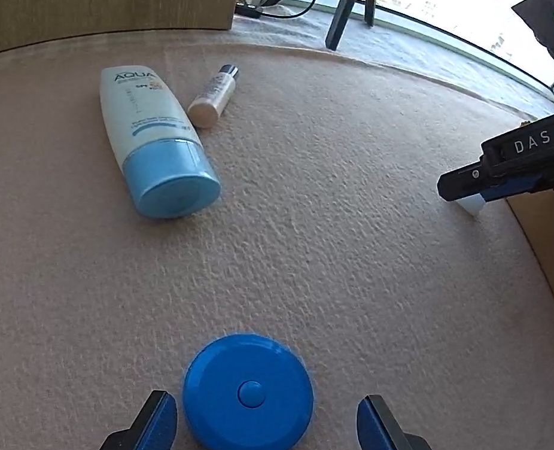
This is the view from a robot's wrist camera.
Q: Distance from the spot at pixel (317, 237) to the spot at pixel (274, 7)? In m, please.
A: 0.392 meters.
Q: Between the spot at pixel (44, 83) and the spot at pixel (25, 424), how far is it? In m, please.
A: 0.253 meters.
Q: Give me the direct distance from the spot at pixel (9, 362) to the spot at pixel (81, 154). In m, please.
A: 0.128 meters.
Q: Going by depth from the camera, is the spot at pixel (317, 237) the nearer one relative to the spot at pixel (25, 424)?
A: No.
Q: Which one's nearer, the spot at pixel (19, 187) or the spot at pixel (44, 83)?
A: The spot at pixel (19, 187).
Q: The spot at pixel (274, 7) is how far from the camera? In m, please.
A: 0.440 meters.
